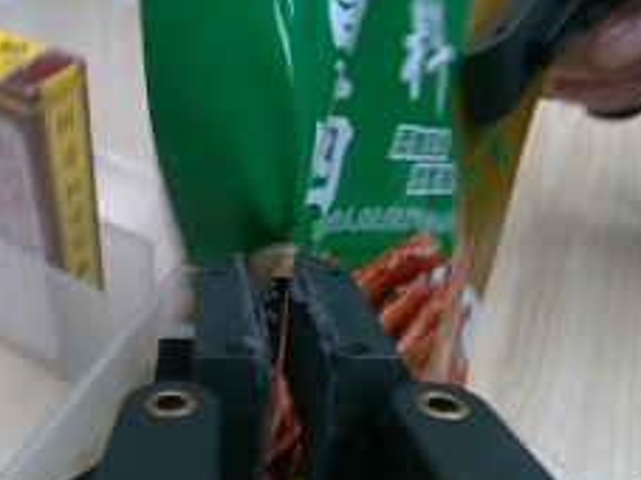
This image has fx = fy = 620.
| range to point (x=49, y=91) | 0.154 m |
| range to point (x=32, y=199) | 0.173 m |
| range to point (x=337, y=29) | 0.137 m |
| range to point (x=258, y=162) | 0.118 m |
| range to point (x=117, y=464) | 0.057 m |
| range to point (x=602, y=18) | 0.196 m |
